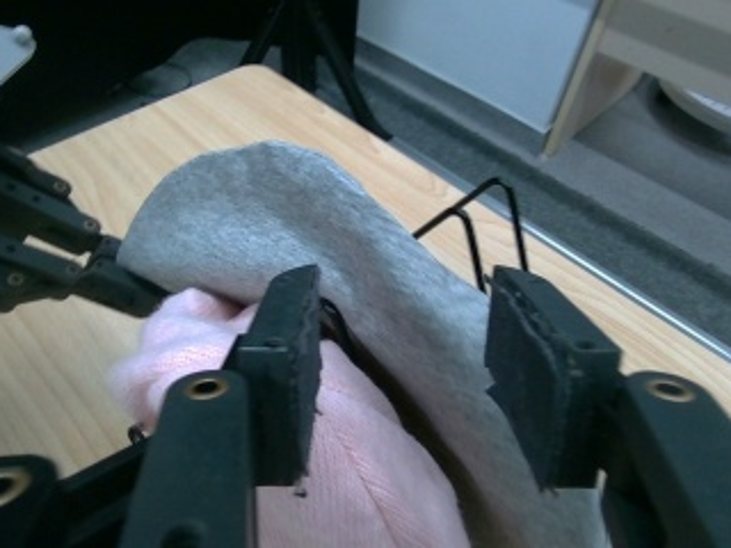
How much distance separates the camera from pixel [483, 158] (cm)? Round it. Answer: Roughly 141 cm.
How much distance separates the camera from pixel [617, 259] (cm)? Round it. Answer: Roughly 119 cm.
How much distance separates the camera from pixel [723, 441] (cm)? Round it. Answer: Roughly 6 cm.
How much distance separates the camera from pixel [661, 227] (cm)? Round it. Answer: Roughly 127 cm.
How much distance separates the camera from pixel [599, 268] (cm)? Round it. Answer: Roughly 117 cm.
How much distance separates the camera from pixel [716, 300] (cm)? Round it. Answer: Roughly 113 cm.
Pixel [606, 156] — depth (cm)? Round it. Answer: Estimated at 144 cm.
